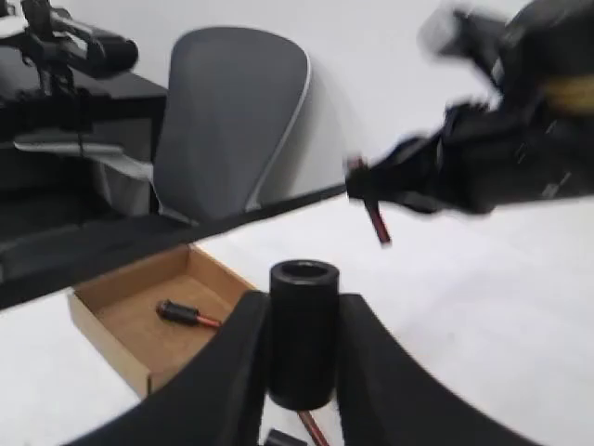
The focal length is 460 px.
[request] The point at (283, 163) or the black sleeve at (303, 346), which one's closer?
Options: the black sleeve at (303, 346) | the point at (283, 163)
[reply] the black sleeve at (303, 346)
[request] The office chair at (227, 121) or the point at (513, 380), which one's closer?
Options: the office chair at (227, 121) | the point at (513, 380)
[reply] the point at (513, 380)
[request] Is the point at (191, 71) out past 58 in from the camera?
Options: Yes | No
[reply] No
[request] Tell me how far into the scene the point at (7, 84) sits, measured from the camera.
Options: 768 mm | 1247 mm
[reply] 1247 mm
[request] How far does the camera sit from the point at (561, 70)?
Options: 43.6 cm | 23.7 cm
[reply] 23.7 cm
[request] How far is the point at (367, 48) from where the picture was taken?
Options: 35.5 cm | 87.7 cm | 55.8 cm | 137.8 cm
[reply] 87.7 cm
